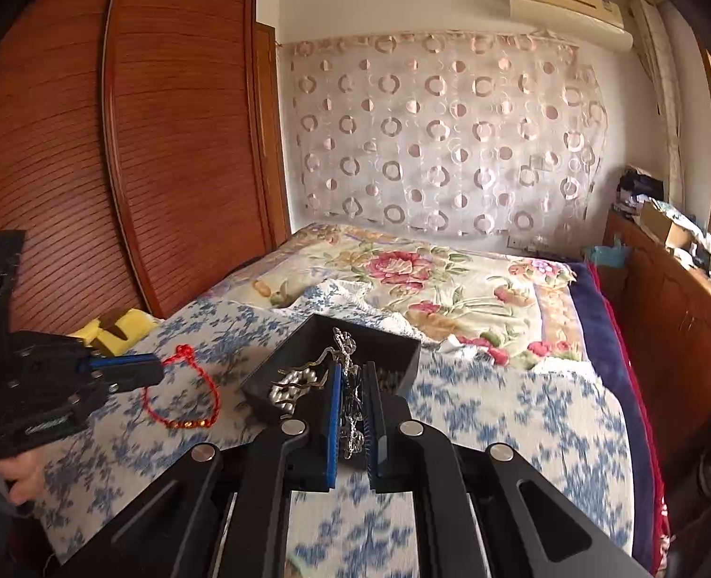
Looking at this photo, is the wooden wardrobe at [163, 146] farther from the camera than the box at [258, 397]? yes
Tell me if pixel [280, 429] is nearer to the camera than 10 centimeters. yes
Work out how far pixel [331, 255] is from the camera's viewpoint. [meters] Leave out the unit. 1.289
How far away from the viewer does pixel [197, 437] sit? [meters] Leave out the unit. 0.241
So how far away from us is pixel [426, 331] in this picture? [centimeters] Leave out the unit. 80.0
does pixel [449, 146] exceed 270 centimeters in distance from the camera no
